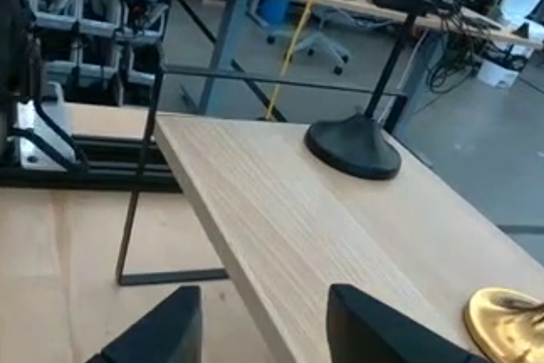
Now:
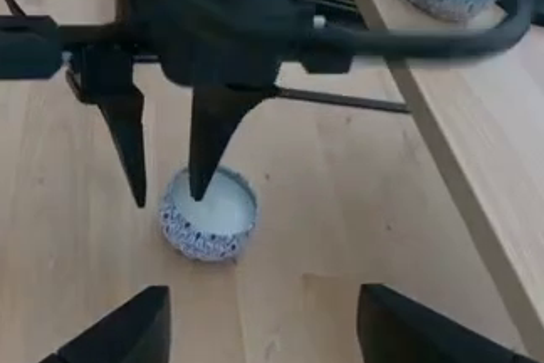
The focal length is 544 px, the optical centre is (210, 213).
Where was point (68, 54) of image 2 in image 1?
moved
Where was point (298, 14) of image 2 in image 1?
moved
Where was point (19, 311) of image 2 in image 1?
out of view
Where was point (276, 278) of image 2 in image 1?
out of view
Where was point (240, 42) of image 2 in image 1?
moved
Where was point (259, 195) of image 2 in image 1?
out of view
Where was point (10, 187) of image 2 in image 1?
out of view
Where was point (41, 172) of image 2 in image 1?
out of view
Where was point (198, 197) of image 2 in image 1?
out of view
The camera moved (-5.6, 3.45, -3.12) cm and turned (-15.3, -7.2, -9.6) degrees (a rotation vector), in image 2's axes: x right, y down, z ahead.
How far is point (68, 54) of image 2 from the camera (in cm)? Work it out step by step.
In image 1: it moved, so can't triangulate
Estimated depth: about 24.3 cm
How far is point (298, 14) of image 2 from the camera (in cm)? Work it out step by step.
In image 1: it moved, so can't triangulate
Estimated depth: about 20.8 cm
